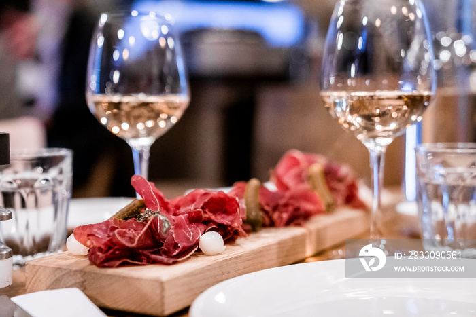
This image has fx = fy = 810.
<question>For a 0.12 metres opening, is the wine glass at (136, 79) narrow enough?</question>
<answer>yes</answer>
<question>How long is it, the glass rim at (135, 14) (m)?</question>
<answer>0.057 metres</answer>
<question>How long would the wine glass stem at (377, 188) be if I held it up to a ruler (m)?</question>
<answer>0.071 metres</answer>
